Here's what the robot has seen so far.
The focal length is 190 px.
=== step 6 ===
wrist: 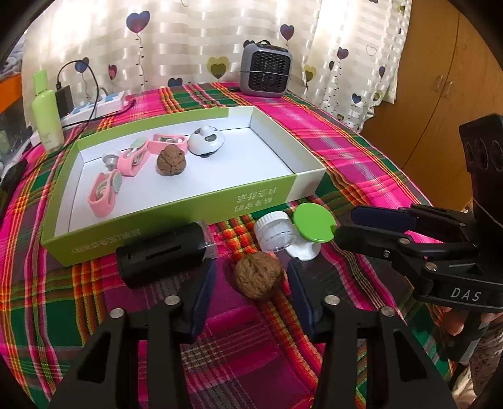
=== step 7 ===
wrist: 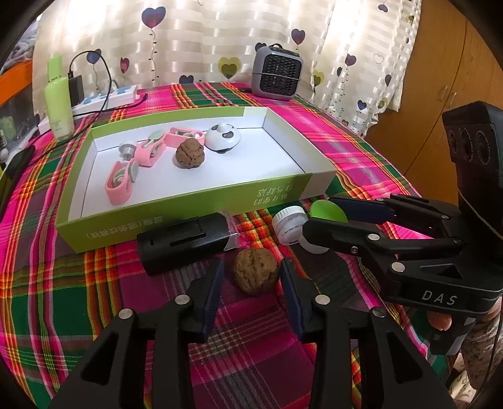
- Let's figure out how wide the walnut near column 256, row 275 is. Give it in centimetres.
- 2.7 cm
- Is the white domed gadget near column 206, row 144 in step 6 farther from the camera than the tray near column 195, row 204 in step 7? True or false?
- true
